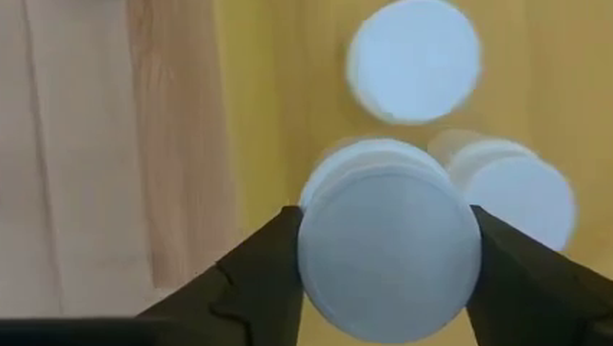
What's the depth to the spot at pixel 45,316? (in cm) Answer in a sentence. The estimated depth of the spot at pixel 45,316 from the camera is 23.1 centimetres.
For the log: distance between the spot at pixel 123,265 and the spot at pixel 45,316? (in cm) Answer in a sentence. The spot at pixel 45,316 lies at a distance from the spot at pixel 123,265 of about 4.6 centimetres.
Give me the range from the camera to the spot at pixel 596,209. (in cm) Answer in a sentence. From the viewpoint of this photo, the spot at pixel 596,209 is 20.5 centimetres away.
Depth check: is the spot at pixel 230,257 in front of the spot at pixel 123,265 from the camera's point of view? Yes
